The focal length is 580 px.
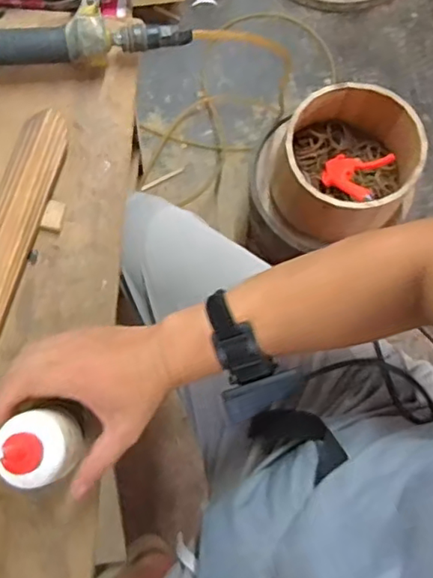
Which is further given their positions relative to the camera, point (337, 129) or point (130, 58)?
point (337, 129)

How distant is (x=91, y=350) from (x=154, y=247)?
0.488 feet

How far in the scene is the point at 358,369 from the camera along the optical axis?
56.2cm

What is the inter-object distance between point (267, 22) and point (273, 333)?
3.413 ft

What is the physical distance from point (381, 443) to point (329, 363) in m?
0.105

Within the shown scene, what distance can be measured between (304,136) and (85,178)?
1.705ft

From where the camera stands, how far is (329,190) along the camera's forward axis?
0.952 meters

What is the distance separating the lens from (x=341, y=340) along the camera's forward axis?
0.454 m

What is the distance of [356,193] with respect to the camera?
0.904 m

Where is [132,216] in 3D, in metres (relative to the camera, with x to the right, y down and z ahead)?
(-0.091, -0.079, 0.600)

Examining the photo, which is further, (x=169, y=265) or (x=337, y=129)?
(x=337, y=129)

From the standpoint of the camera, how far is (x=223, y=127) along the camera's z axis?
124.4 centimetres

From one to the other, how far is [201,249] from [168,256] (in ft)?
0.131

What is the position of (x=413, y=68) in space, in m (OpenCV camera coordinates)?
(0.426, -0.488, 1.270)

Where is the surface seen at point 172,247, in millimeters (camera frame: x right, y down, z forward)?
(-48, -47, 605)

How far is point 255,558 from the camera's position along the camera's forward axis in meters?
0.479

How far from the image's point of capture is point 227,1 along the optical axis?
1.289 m

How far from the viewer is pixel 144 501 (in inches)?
43.01

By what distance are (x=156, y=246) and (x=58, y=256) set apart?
10.3 centimetres

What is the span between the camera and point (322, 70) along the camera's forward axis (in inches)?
50.32

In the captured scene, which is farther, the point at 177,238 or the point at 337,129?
the point at 337,129
